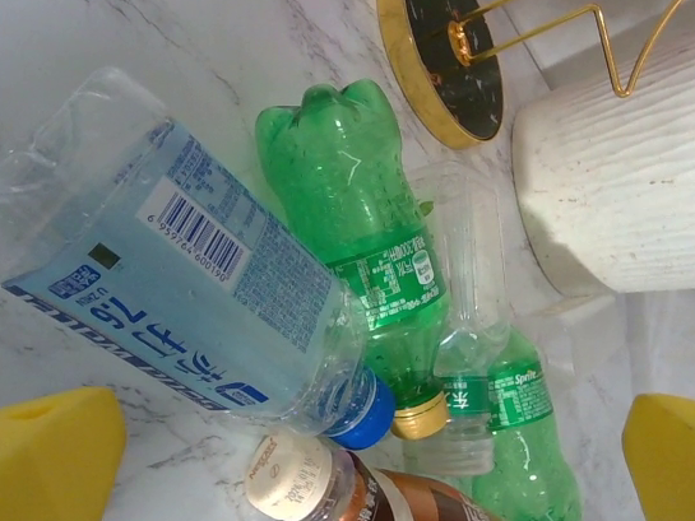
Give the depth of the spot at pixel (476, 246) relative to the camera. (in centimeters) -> That's 27.0 cm.
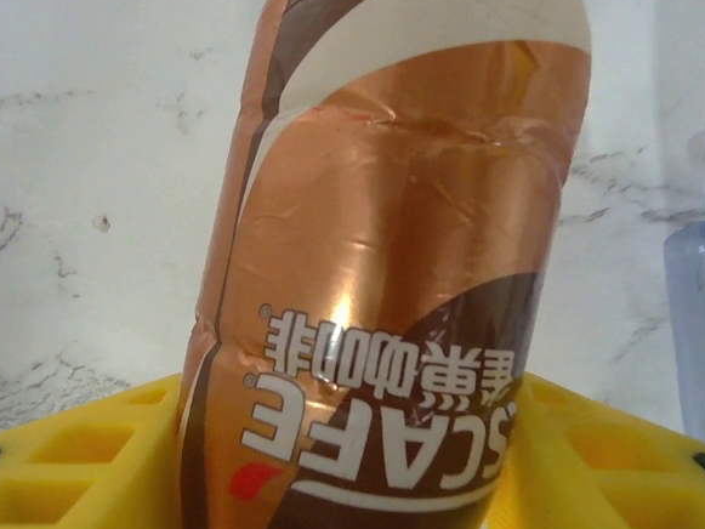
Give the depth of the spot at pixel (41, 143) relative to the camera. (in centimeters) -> That's 12.9 cm.
